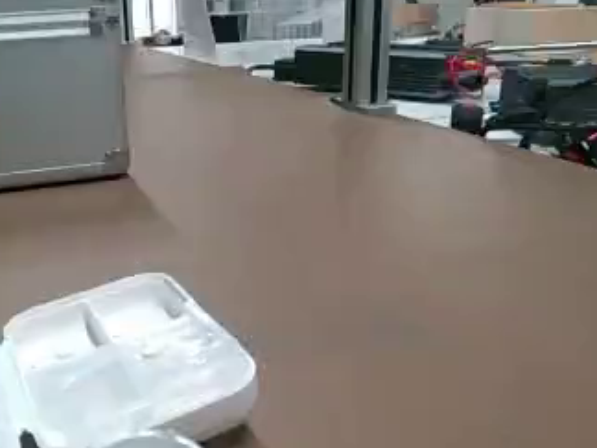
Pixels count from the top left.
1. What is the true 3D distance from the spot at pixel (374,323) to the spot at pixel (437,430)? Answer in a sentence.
That's roughly 3.3 in.
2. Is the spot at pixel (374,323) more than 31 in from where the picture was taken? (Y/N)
N
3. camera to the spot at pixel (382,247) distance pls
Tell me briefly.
16.5 in.
